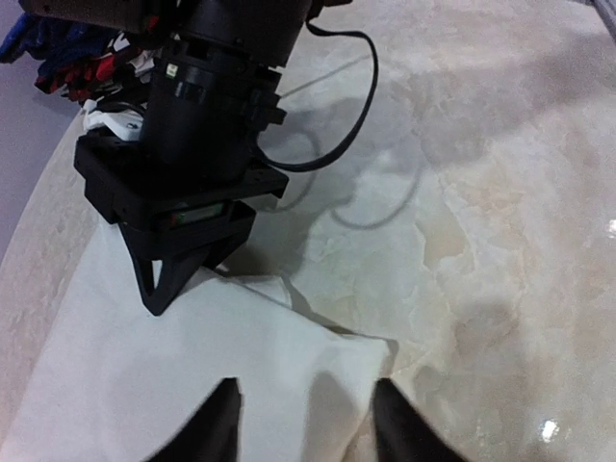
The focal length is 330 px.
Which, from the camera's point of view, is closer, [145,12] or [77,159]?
[145,12]

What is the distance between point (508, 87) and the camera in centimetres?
21.0

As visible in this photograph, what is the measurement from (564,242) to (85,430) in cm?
36.6

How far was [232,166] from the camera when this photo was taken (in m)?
0.141

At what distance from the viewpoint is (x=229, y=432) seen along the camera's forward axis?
7.7 cm

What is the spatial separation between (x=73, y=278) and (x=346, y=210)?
0.811ft

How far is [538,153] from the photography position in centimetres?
18.2

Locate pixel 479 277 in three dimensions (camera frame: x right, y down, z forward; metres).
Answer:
(0.097, 0.029, 0.164)

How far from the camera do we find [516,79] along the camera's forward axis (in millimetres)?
211

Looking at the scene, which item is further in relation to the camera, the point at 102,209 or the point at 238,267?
the point at 238,267

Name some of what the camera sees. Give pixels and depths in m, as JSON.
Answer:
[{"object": "white shirt", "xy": [192, 366], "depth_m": 0.182}]

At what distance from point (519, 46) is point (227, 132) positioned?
0.277 metres

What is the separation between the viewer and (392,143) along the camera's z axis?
217 millimetres

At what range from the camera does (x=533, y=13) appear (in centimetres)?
24.0

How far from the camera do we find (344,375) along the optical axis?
0.503ft

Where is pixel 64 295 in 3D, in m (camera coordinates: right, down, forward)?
(-0.225, 0.064, 0.245)

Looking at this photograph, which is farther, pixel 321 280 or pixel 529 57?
pixel 529 57

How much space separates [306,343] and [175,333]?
0.089m
